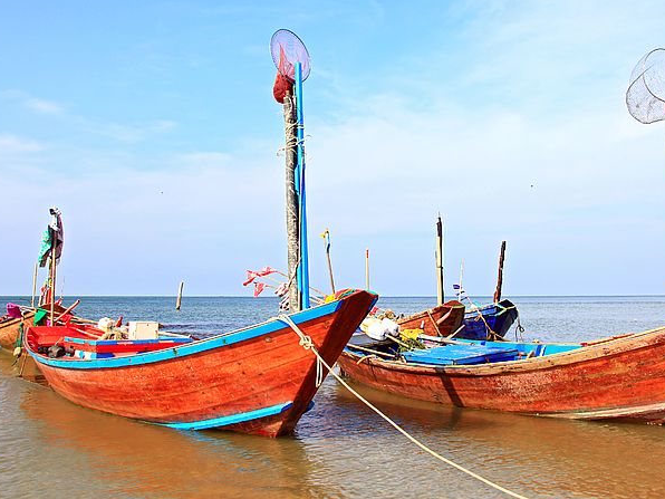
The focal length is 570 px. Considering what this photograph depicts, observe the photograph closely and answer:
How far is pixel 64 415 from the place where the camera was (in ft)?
40.3

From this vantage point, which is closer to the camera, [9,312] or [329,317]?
[329,317]

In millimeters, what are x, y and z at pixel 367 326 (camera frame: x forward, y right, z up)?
(15782, 998, -2124)

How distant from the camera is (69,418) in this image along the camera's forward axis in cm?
1200

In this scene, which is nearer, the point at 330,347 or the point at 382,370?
the point at 330,347

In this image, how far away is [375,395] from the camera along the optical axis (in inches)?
582

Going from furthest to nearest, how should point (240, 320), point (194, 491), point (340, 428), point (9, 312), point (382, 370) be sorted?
point (240, 320) → point (9, 312) → point (382, 370) → point (340, 428) → point (194, 491)

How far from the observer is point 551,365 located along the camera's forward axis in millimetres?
10149

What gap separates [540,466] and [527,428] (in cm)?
228

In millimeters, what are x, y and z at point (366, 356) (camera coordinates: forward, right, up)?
(14766, 905, -2756)

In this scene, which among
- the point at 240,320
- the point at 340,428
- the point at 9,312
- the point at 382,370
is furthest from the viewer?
the point at 240,320

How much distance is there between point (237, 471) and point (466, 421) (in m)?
4.91

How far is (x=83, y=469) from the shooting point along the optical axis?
8.35 meters

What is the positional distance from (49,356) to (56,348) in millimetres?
486

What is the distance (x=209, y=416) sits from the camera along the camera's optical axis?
9.82m

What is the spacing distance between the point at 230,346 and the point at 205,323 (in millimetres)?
45279

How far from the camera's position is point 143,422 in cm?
1097

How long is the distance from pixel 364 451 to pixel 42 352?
9.93m

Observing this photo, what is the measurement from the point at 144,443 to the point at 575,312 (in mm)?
74212

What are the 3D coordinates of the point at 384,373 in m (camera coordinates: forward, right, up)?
(13.97, 1.29, -3.02)

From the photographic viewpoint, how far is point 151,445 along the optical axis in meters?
9.46

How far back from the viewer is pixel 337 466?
26.9 ft

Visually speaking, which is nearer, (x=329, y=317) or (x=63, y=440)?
(x=329, y=317)
